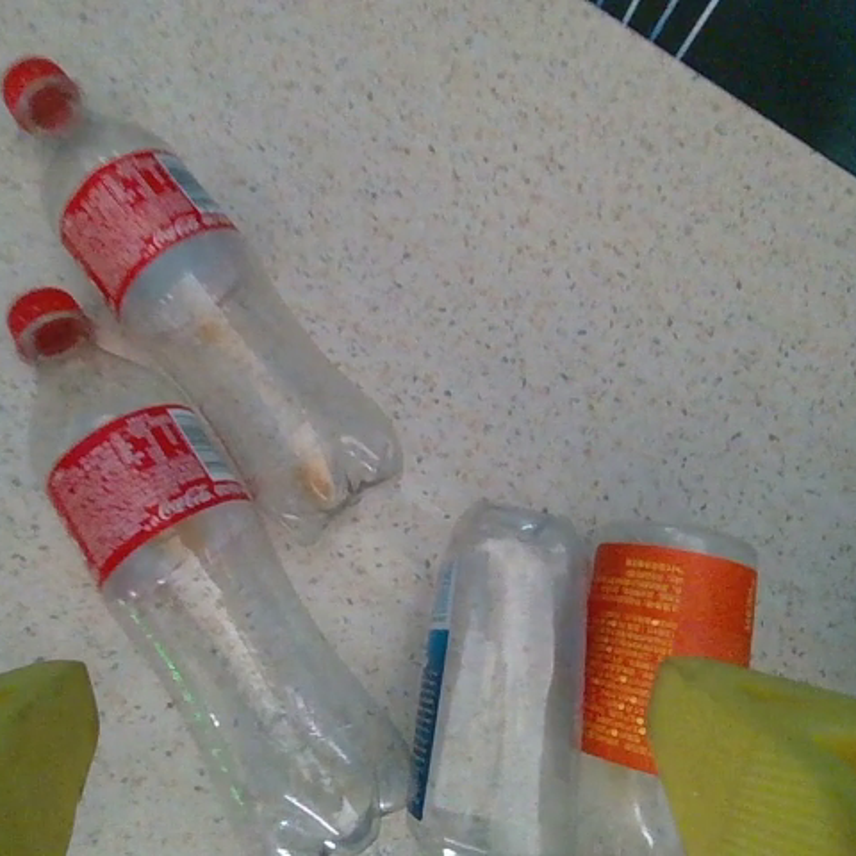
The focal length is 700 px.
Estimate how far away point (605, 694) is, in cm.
24.2
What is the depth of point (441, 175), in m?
0.354
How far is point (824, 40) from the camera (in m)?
0.341
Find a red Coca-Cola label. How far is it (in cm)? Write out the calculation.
Pixel: (147, 471)
Edge pixels: (66, 524), (210, 442)
Apparent size = sqrt((210 - 66)^2 + (524 - 442)^2) = 166 px
Actual size: about 5.7 cm
Distance from the camera = focal length * actual size / apparent size = 700 * 5.7 / 166 = 24.0 cm
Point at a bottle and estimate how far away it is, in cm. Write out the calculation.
Pixel: (182, 280)
Edge pixels: (125, 332), (243, 239)
Apparent size = sqrt((243 - 125)^2 + (332 - 239)^2) = 150 px
Actual size: about 5.9 cm
Distance from the camera = focal length * actual size / apparent size = 700 * 5.9 / 150 = 27.5 cm
